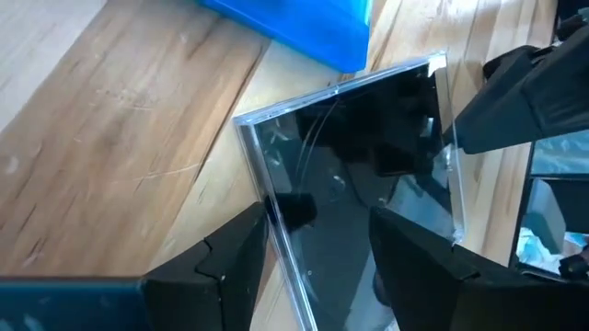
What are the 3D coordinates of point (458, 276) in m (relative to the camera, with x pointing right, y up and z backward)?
(0.033, -0.022, -0.061)

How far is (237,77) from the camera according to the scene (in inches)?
3.48

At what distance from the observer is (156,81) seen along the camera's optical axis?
73 millimetres

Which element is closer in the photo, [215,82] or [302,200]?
[215,82]

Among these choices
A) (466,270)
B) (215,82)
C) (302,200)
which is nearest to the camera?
(466,270)

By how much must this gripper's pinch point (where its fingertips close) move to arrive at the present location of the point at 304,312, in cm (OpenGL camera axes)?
(-0.7, -3.6, -0.4)

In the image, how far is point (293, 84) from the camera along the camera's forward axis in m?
0.104

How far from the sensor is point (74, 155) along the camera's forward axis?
6.2cm

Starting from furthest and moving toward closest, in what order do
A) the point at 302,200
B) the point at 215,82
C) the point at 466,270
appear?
the point at 302,200
the point at 215,82
the point at 466,270

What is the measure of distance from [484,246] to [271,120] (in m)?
0.242

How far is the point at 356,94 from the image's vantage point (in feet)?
0.407

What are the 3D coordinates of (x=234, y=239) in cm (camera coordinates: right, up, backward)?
(-1.6, -1.8, -7.5)

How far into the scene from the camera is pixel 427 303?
0.071 m

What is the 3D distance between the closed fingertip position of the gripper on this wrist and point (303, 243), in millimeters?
11

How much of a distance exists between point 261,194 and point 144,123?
0.040 meters

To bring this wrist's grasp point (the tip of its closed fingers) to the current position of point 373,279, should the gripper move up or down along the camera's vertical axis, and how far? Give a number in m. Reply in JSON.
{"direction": "down", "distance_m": 0.032}

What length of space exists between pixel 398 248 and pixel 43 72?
0.307 feet

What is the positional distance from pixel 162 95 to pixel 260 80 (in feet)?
0.105

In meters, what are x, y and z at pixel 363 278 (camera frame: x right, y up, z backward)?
(0.030, -0.049, -0.134)

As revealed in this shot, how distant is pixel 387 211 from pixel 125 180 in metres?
0.077

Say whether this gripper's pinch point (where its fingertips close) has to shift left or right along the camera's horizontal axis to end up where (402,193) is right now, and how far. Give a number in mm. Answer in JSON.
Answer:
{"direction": "right", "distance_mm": 42}

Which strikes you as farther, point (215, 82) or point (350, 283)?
point (350, 283)

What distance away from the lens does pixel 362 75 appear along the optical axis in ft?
0.420

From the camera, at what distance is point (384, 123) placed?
0.135m

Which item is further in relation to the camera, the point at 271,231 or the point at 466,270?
the point at 271,231

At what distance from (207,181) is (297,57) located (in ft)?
0.179

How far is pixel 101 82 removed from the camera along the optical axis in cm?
6.5
